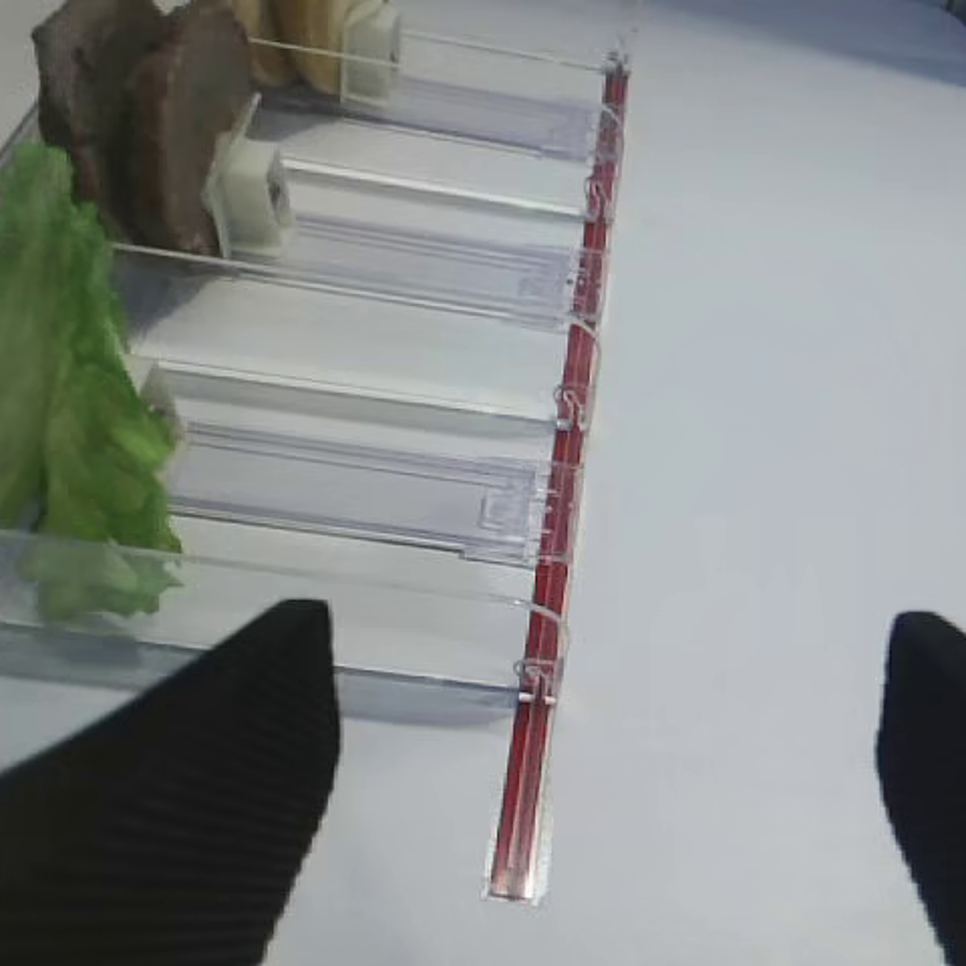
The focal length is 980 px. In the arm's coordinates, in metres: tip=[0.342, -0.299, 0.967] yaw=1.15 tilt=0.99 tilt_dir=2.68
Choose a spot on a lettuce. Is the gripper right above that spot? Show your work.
Lettuce: at (69, 443)
Going straight down, the gripper lands at: (572, 920)
Gap right in the picture: about -0.139 m
Gap up in the picture: about 0.102 m
Picture right, in the arm's axes = (cos(yaw), sin(yaw)) = (cos(1.15), sin(1.15)) = (0.408, 0.913)
Picture up, in the arm's axes = (-sin(yaw), cos(yaw)) = (-0.913, 0.408)
Move = gap right * picture right + gap up * picture up = -0.139 * (0.408, 0.913) + 0.102 * (-0.913, 0.408) = (-0.150, -0.085) m
Target = tip + move = (0.342, -0.299) + (-0.150, -0.085) = (0.192, -0.384) m
Length of the move = sqrt((-0.150)^2 + (-0.085)^2) = 0.172 m
Lined up (within 0.02 m)? 0.172 >= 0.02, so no
